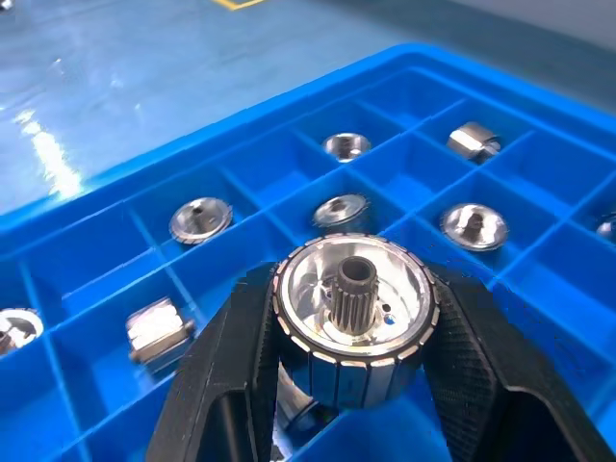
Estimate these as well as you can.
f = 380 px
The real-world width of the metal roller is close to 3.2 cm.
